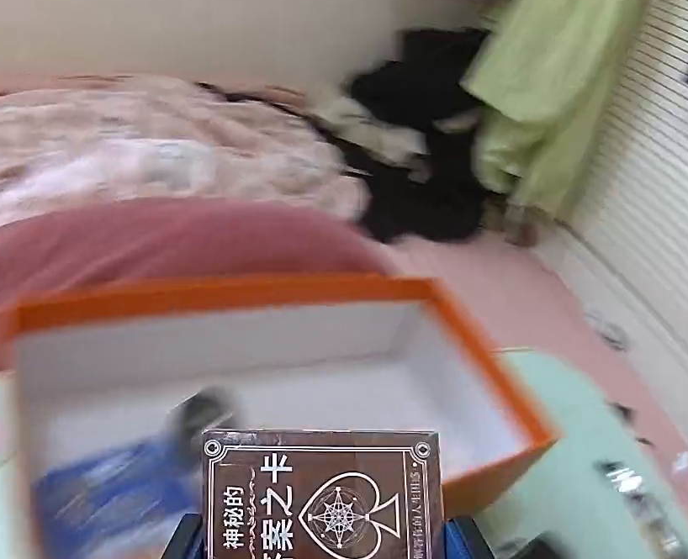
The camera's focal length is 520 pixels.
**Question:** depth check: the spot at pixel (475, 282) vs the spot at pixel (394, 551), which is farther
**Answer:** the spot at pixel (475, 282)

**Question:** Is the spot at pixel (562, 324) at less than 2 metres from the camera? (yes/no)
**Answer:** yes

**Question:** Checking: how far is the spot at pixel (165, 58) from my camera right now? Round it.
**Answer:** 1.18 metres

**Question:** depth check: the spot at pixel (652, 127) vs the spot at pixel (489, 13), which is farther
**Answer:** the spot at pixel (489, 13)

**Question:** i need the depth for the spot at pixel (391, 306)
Round it.
**Answer:** 0.31 metres

**Question:** Between the spot at pixel (394, 551) and the spot at pixel (652, 127), what's the distance? Round it.
**Answer:** 1.12 metres

**Question:** How far is the spot at pixel (562, 324) from the spot at pixel (391, 306)? Round it.
**Answer:** 0.74 metres

